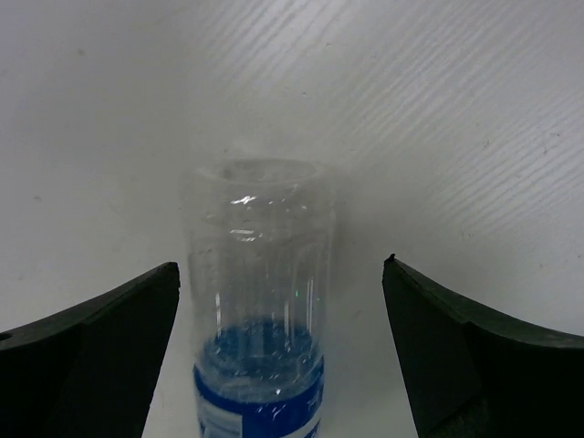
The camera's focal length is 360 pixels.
> Give the along-axis distance from the fingertip plane to the blue-labelled bottle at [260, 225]. Measure in cm. Number only.
4.2
> How far to the side of the end effector does the blue-labelled bottle lie in cm?
left 1.2
